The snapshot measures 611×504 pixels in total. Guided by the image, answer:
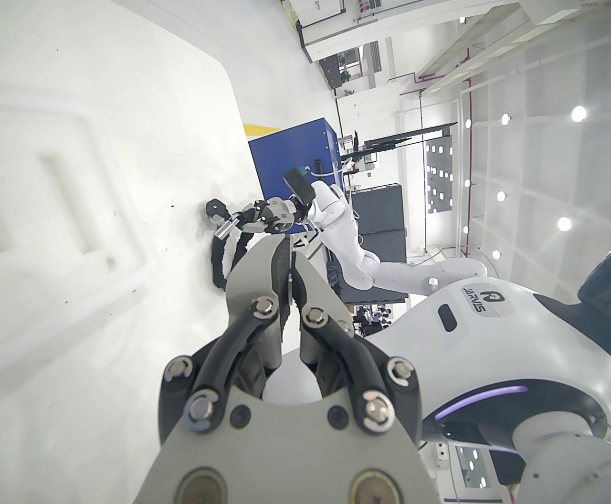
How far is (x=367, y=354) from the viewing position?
7.4cm

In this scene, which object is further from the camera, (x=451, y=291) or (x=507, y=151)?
(x=507, y=151)

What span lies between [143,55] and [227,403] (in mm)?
511

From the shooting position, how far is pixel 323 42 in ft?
14.03

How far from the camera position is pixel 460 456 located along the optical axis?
9.541 ft

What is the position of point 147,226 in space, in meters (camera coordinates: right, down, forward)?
(-0.207, -0.042, 0.322)

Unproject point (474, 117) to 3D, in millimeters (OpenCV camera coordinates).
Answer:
(4691, -3547, 5518)

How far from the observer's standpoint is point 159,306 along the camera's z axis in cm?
32.1

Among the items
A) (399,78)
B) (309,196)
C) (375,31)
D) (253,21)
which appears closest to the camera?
(309,196)

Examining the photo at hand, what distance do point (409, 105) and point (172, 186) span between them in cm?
776.7

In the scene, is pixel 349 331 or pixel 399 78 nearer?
pixel 349 331

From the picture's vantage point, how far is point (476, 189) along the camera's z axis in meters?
5.78

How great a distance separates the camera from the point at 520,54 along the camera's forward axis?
12.498ft

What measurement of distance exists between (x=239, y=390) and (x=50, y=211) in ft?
0.80

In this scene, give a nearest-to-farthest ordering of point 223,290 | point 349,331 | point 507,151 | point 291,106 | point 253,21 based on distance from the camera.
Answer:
1. point 349,331
2. point 223,290
3. point 253,21
4. point 291,106
5. point 507,151

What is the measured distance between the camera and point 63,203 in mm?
199

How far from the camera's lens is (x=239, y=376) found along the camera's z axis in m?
0.07

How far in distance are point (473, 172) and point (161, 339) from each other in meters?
7.77

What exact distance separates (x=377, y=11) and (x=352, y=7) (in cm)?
50.1

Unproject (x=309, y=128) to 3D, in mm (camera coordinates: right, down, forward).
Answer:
(63, -465, 825)

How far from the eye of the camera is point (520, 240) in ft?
15.15

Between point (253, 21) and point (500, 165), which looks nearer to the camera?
point (253, 21)

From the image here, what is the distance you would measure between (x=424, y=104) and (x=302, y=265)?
814.7 cm
